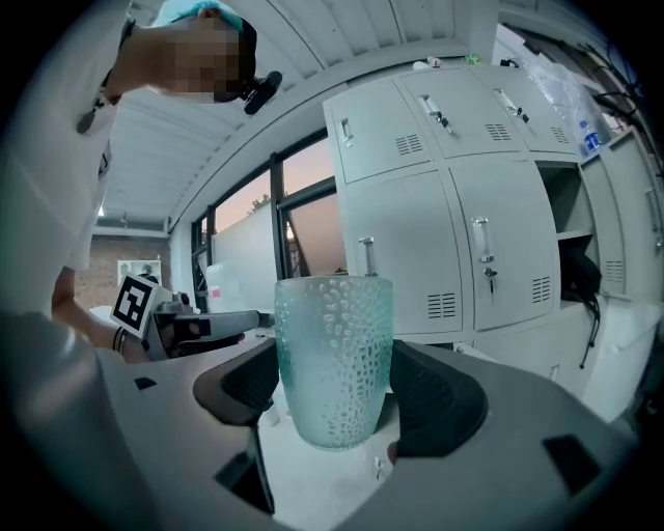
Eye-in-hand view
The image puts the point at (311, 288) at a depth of 6 cm.
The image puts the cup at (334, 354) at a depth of 6 cm.
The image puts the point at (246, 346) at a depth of 7 cm.
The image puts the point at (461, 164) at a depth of 30 cm.
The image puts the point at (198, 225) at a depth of 260 cm.
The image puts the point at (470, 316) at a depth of 30 cm.
